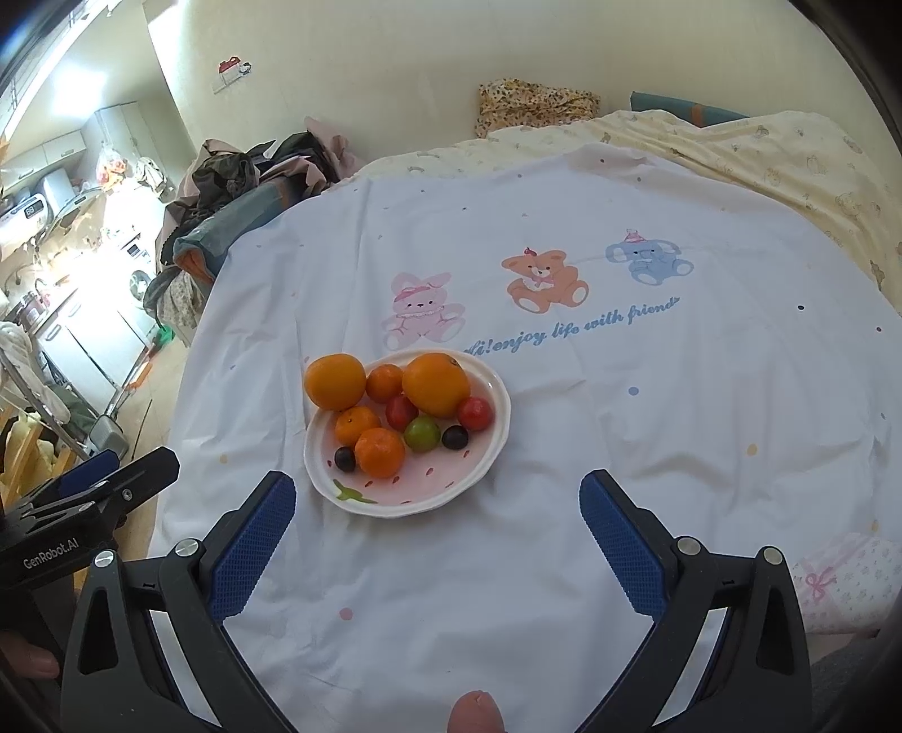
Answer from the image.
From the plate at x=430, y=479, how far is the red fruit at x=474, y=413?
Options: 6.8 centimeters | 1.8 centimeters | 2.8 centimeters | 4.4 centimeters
6.8 centimeters
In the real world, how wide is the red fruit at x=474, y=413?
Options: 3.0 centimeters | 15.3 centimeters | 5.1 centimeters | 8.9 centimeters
3.0 centimeters
